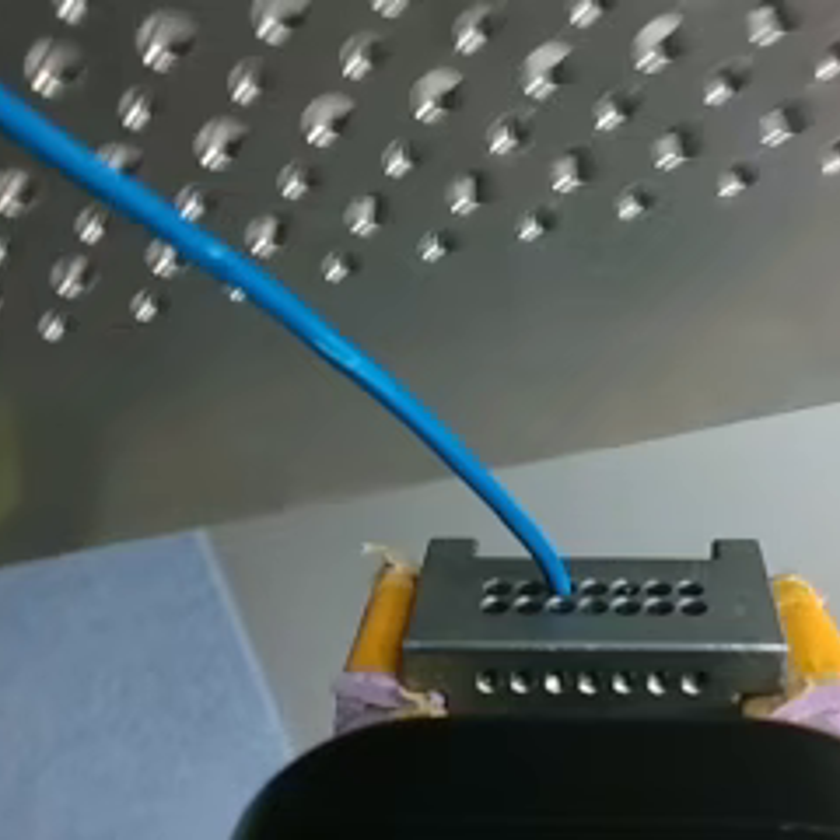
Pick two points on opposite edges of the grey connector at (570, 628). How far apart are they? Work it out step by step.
Actual size ≈ 4.0 cm
Opposite edges: (407, 628), (778, 628)
Apparent size = 778 - 407 = 371 px
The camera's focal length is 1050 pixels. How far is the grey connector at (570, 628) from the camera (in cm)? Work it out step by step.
Depth = focal length × actual size / apparent size = 1050 × 4.0 / 371 = 11.3 cm
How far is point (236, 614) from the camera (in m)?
0.449
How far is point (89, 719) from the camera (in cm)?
45.3
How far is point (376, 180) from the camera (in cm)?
19.6
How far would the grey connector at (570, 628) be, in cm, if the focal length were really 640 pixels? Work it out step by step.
Depth = focal length × actual size / apparent size = 640 × 4.0 / 371 = 6.9 cm
